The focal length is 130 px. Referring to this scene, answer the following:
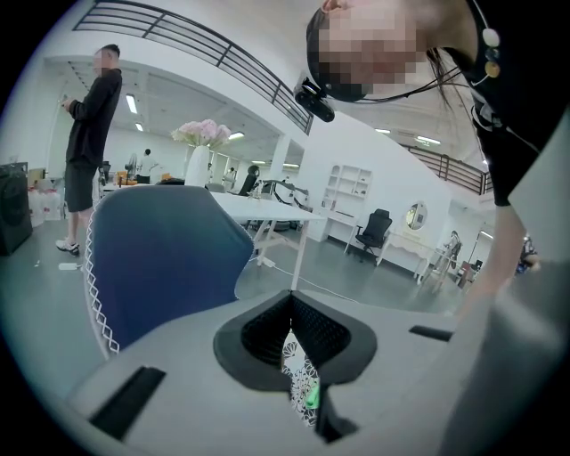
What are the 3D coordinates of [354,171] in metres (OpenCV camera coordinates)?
(1.535, -1.236, 2.750)

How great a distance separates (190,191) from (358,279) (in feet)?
6.935

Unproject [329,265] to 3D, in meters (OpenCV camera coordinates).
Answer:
(0.653, 0.624, 1.966)

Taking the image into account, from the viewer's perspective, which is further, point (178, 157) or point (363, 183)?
point (178, 157)

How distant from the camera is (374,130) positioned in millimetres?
2446

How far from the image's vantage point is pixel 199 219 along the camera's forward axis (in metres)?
0.293

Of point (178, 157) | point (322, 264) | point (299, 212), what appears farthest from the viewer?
point (178, 157)

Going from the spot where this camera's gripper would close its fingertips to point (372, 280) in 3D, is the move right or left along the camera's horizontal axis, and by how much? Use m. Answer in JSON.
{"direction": "right", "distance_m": 1.308}

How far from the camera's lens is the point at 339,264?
2075mm

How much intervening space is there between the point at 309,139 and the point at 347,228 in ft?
8.870

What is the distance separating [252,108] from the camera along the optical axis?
2.097 meters

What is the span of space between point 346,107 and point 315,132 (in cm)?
329.2

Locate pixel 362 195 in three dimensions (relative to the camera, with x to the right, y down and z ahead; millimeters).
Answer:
(1671, -667, 2710)

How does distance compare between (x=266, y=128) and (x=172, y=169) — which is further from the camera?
(x=172, y=169)

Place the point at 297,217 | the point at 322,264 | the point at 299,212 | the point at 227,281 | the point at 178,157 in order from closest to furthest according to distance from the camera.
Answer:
1. the point at 227,281
2. the point at 297,217
3. the point at 299,212
4. the point at 322,264
5. the point at 178,157

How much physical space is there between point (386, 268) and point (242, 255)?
2.870m

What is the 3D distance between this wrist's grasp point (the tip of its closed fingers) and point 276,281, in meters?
1.390

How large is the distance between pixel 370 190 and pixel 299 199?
1670 mm

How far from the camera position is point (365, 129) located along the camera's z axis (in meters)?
2.562

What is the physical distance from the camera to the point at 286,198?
2716 millimetres

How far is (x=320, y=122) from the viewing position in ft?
10.545

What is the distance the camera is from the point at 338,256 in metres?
2.383

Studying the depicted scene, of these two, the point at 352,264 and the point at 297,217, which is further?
the point at 352,264

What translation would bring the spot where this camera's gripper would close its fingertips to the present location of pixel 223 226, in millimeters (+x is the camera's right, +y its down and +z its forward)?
(-179, -50, 236)

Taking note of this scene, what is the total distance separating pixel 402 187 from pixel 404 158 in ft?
2.148

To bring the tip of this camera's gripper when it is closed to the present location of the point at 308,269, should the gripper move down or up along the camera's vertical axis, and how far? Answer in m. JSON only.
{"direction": "down", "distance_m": 0.543}

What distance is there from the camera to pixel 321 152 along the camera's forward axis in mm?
3243
